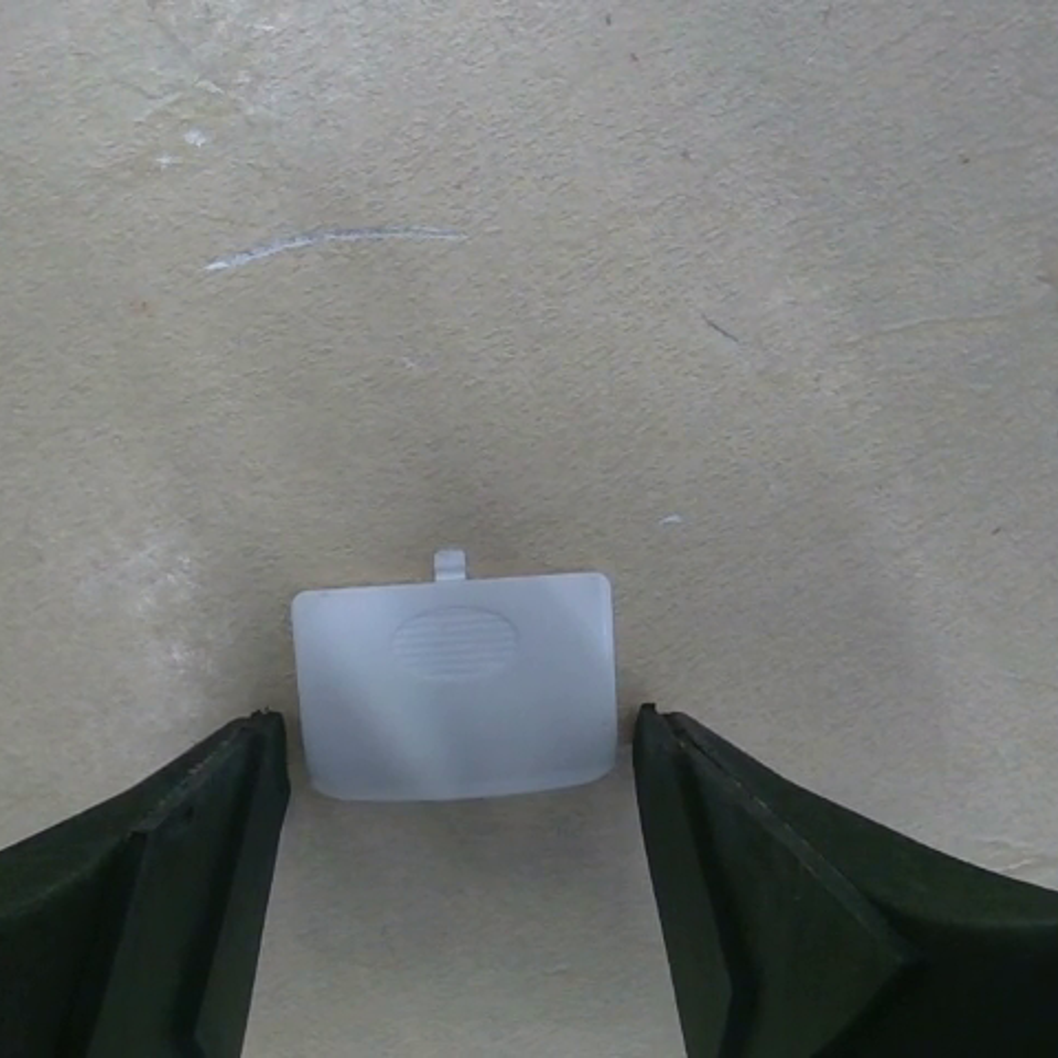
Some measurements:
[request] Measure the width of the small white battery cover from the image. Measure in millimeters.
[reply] 49
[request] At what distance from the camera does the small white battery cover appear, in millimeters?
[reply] 148
